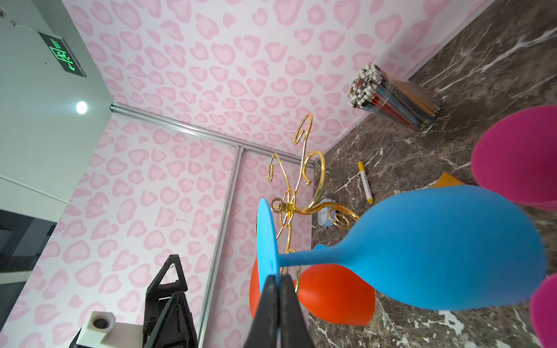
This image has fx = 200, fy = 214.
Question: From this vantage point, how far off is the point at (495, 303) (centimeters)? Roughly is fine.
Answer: 12 cm

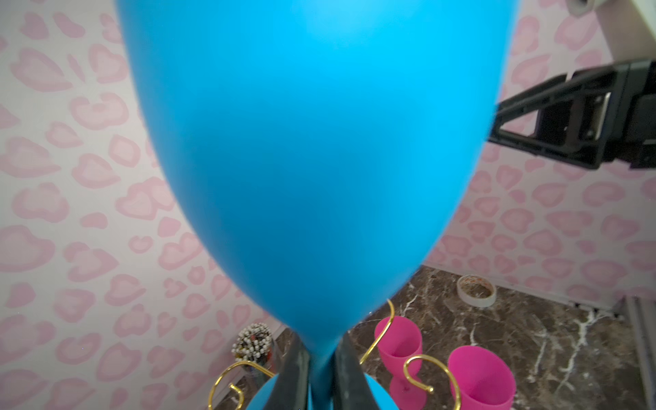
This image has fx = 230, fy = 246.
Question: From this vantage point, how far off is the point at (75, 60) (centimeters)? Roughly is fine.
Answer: 41 cm

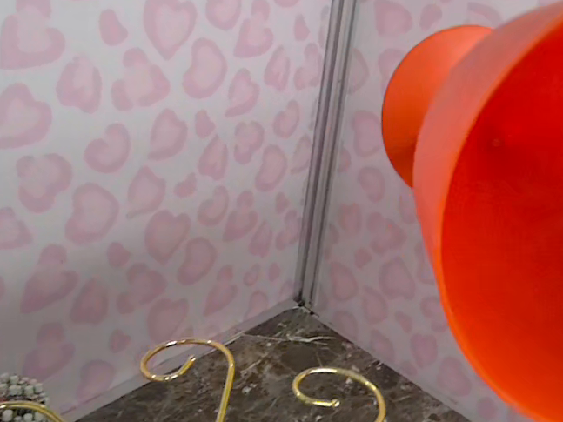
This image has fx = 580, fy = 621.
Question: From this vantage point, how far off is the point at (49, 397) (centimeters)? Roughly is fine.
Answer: 78 cm

